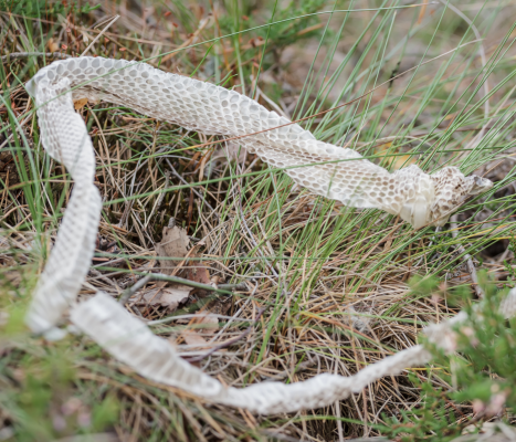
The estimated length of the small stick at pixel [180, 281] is 4 inches.
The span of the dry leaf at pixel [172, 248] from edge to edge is 1 inch.
